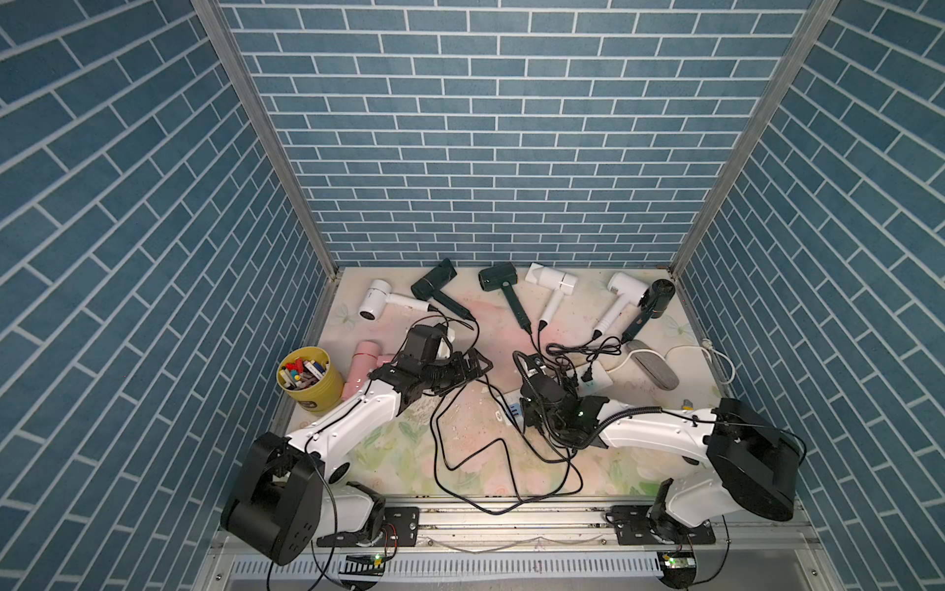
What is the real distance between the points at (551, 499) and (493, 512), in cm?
12.8
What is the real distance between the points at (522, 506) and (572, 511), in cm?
11.1
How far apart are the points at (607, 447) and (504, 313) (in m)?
0.56
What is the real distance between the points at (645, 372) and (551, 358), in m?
0.25
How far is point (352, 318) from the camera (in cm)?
110.0
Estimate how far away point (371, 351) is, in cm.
96.6
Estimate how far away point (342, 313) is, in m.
1.12
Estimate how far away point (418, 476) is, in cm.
82.2
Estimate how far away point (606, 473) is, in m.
0.83
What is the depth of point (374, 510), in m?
0.65
